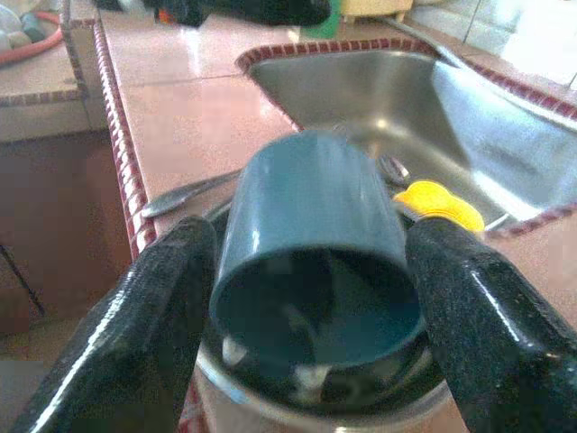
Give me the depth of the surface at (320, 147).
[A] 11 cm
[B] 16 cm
[B]

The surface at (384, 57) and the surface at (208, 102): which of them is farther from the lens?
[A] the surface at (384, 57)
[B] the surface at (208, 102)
[A]

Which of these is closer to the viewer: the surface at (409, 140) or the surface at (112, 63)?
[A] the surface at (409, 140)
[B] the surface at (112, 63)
[B]

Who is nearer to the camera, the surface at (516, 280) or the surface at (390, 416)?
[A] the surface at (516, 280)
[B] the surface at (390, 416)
[A]

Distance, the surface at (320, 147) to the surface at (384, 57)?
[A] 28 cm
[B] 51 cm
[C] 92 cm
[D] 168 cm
[B]

